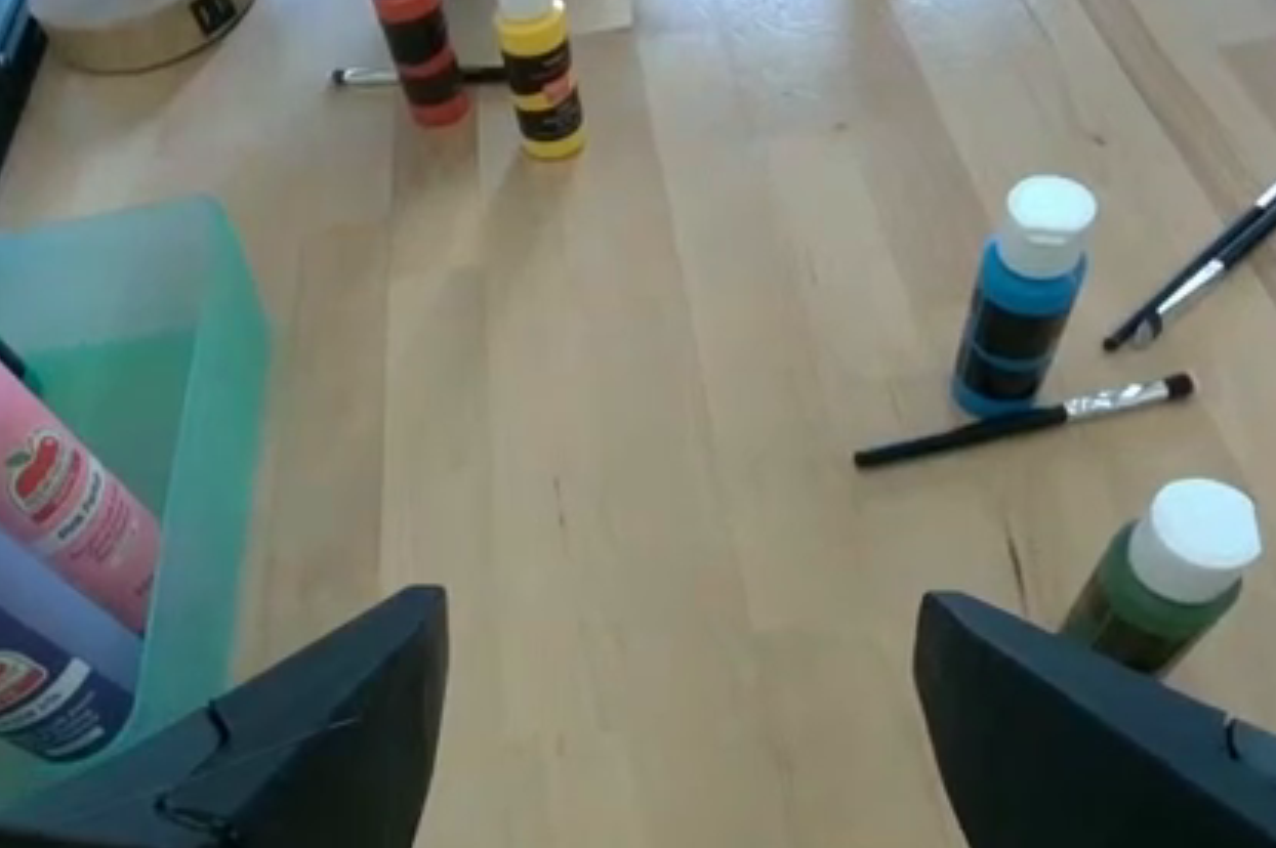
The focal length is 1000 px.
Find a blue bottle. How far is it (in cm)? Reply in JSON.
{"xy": [1025, 290], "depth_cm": 33.8}
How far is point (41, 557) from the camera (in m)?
0.33
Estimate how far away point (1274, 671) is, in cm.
32.7
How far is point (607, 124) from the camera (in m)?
0.53
